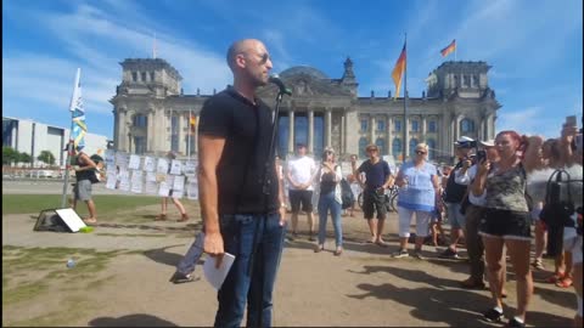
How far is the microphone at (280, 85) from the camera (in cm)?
221.0
